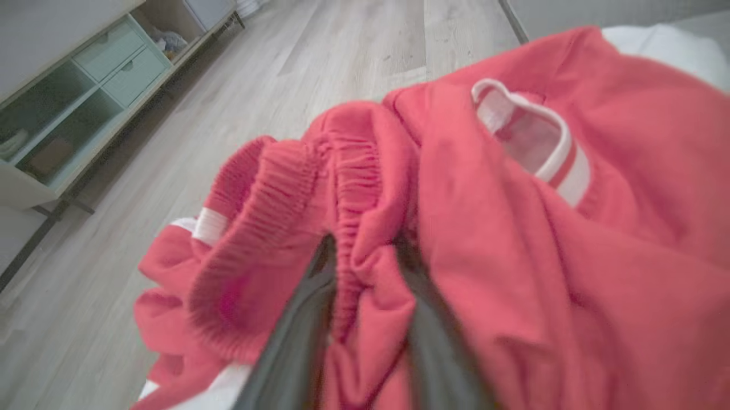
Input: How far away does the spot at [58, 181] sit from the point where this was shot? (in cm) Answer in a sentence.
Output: The camera sees the spot at [58, 181] at a depth of 116.3 centimeters.
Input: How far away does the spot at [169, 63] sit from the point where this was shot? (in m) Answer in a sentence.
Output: The estimated depth of the spot at [169, 63] from the camera is 1.596 meters.
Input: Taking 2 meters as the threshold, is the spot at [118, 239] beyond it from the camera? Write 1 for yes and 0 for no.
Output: 0
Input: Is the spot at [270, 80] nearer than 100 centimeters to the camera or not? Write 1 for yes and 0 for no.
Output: 0
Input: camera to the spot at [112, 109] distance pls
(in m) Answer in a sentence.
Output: The camera sees the spot at [112, 109] at a depth of 1.368 meters.
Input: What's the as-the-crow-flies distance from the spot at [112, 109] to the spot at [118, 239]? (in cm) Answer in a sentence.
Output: The spot at [112, 109] and the spot at [118, 239] are 79.6 centimeters apart.
